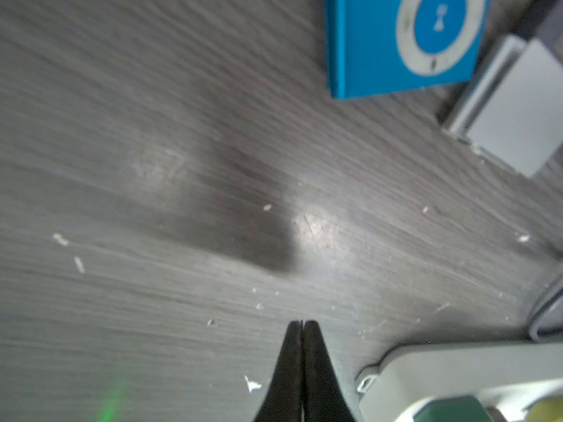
What depth would a depth sensor at the camera report for pixel (163,254)?
Answer:
From the viewpoint of this photo, pixel (163,254) is 8.9 cm away.
Relative to the camera, is pixel (431,309) nearer than pixel (121,339)? Return a boolean.
Answer:
false
Judging by depth only, is pixel (550,54) nearer to the viewer than pixel (181,285)? Return a boolean.
Answer:
true
I'd like the distance from the camera to pixel (554,297).
Answer:
Looking through the camera, pixel (554,297) is about 14.1 cm away.
Estimate the distance that separates pixel (121,339) and pixel (554,297).
Answer:
The distance of pixel (121,339) from pixel (554,297) is about 24.9 cm.
Report the point-to-point distance between pixel (181,285) and pixel (331,88).
Answer:
The actual distance between pixel (181,285) and pixel (331,88) is close to 8.7 cm.
